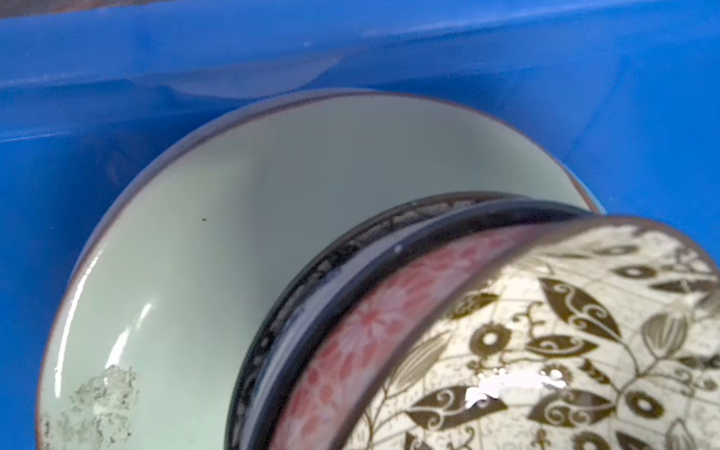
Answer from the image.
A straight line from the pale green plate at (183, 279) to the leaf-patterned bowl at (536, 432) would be 4 inches long.
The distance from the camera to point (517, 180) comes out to 7 inches.
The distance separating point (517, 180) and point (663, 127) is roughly 4 inches.
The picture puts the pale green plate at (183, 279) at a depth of 7 inches.
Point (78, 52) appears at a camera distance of 4 inches.
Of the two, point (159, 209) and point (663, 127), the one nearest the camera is point (159, 209).
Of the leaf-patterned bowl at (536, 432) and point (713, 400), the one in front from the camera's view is point (713, 400).
